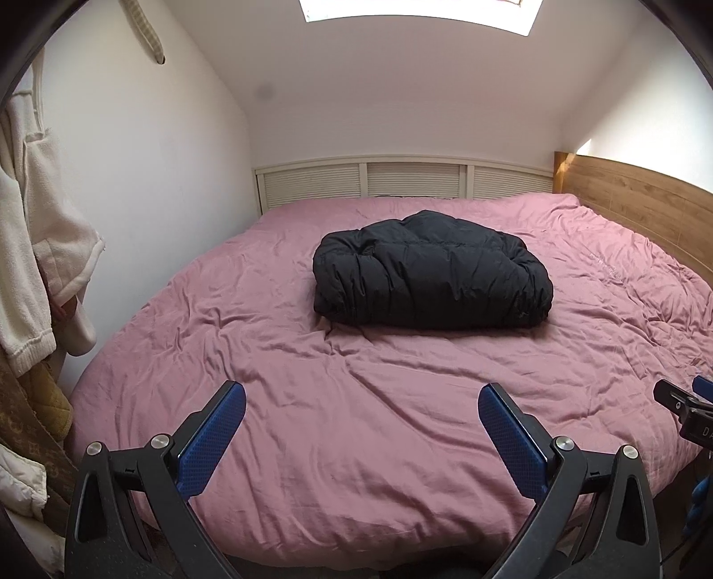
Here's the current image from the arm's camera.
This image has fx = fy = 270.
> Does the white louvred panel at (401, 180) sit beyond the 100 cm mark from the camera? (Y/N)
Y
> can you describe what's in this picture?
a folded black puffy item sits on a bed with a pink cover under a skylight, with gripper jaws in the foreground and clothes hanging on the left.
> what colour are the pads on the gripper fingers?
blue
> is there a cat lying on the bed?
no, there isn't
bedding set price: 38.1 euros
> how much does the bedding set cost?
38.1 euros
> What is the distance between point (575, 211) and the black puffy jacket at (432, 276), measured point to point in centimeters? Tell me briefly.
~127.6 cm
